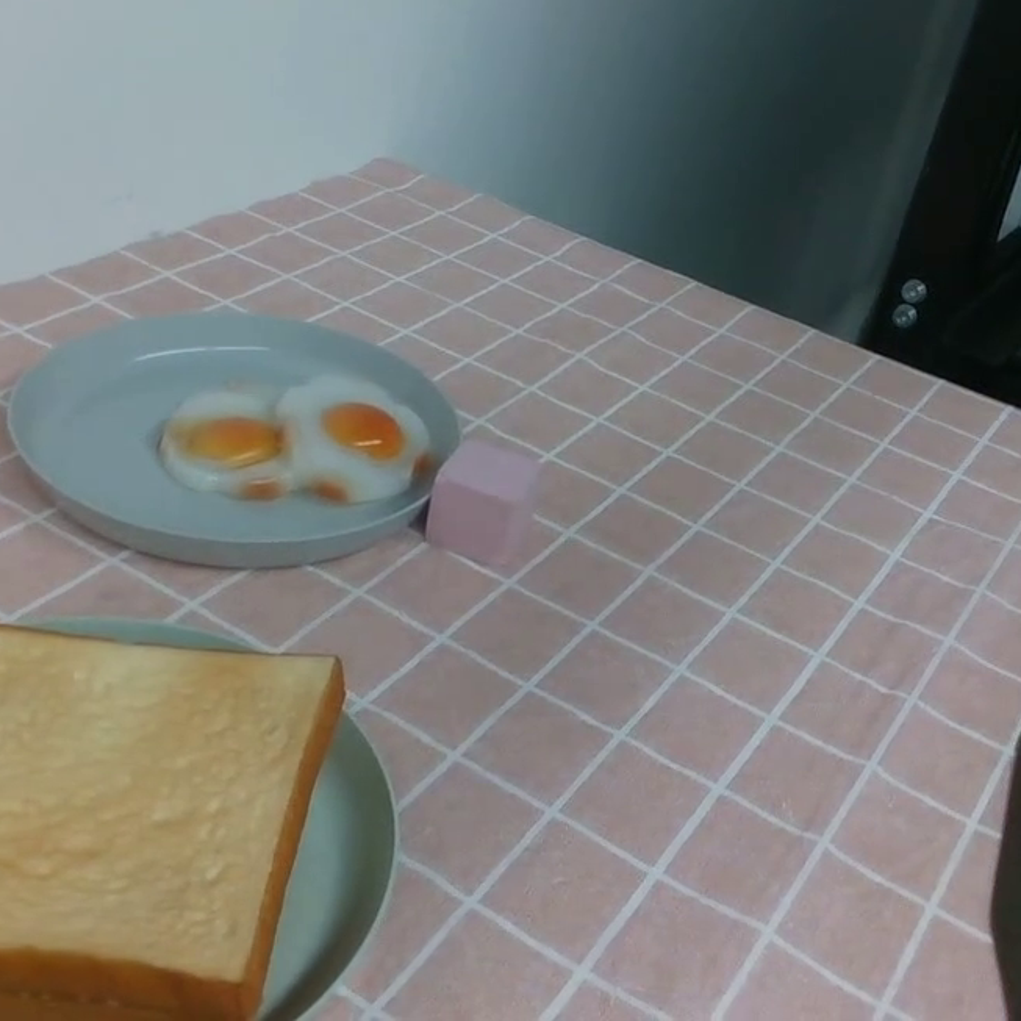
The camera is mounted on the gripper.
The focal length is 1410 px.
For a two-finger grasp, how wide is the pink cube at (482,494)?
4.1 cm

